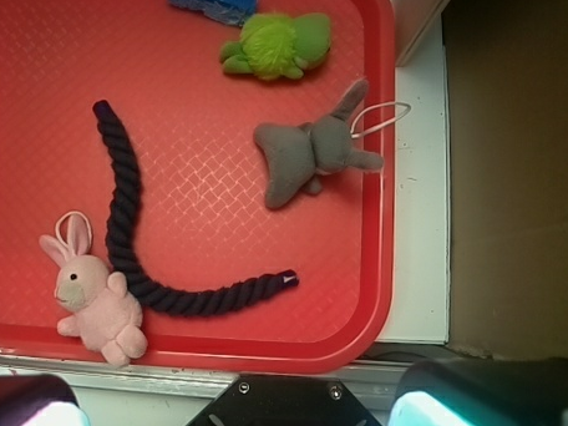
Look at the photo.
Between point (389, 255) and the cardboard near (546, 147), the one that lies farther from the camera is point (389, 255).
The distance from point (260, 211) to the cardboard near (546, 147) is 16.6 cm.
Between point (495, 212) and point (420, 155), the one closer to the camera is point (495, 212).
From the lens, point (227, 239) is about 28.0 cm away.
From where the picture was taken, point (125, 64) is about 29.5 cm away.
